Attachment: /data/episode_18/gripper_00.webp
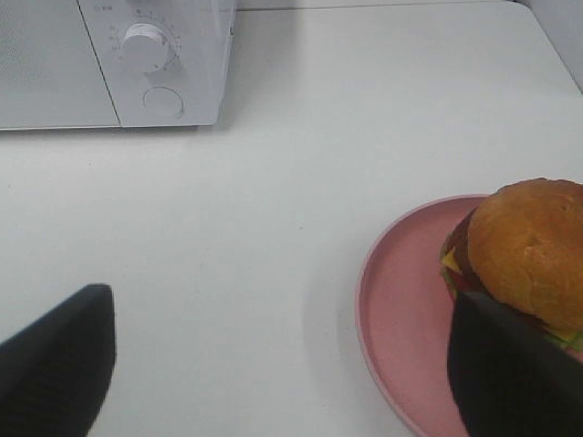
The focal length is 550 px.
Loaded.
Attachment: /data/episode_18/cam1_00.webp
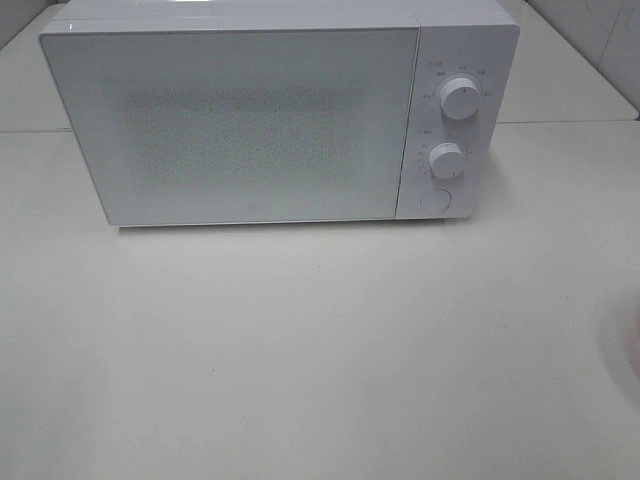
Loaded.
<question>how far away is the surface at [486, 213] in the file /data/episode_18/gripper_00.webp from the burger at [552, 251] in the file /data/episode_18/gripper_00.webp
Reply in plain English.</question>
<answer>The distance from the burger at [552, 251] in the file /data/episode_18/gripper_00.webp to the surface at [486, 213] in the file /data/episode_18/gripper_00.webp is 50 mm.</answer>
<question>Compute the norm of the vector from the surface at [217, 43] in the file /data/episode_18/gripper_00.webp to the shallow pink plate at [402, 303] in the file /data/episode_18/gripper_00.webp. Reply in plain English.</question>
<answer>The distance of the surface at [217, 43] in the file /data/episode_18/gripper_00.webp from the shallow pink plate at [402, 303] in the file /data/episode_18/gripper_00.webp is about 297 mm.</answer>
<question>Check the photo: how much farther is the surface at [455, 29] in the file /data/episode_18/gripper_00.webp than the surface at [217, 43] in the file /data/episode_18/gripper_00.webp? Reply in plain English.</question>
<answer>Taking the surface at [217, 43] in the file /data/episode_18/gripper_00.webp as the reference, the surface at [455, 29] in the file /data/episode_18/gripper_00.webp is farther away by 122 mm.</answer>
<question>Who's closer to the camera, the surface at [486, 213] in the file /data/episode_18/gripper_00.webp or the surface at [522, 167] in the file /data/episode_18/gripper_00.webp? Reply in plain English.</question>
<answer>Out of the surface at [486, 213] in the file /data/episode_18/gripper_00.webp and the surface at [522, 167] in the file /data/episode_18/gripper_00.webp, closest to the camera is the surface at [486, 213] in the file /data/episode_18/gripper_00.webp.</answer>
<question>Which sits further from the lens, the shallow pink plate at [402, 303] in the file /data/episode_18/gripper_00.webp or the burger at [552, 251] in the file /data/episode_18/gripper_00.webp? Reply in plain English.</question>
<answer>For the burger at [552, 251] in the file /data/episode_18/gripper_00.webp versus the shallow pink plate at [402, 303] in the file /data/episode_18/gripper_00.webp, the deeper object is the shallow pink plate.</answer>
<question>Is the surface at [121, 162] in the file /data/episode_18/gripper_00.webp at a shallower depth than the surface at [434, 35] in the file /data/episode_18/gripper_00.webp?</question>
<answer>yes</answer>
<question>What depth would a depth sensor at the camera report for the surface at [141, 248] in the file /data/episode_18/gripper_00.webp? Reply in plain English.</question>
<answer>The depth at the surface at [141, 248] in the file /data/episode_18/gripper_00.webp is 444 mm.</answer>
